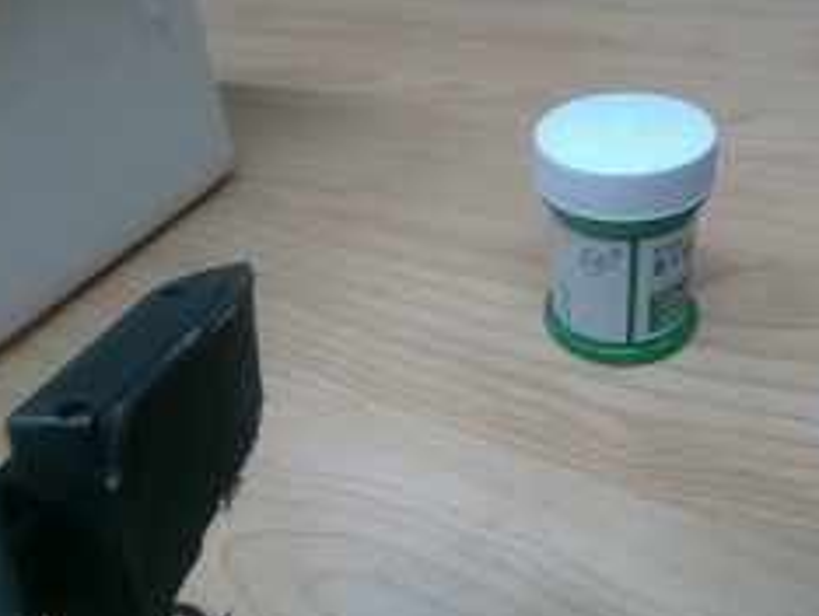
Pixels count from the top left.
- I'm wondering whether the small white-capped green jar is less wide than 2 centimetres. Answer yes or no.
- No
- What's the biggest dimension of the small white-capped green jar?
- ~6.3 centimetres
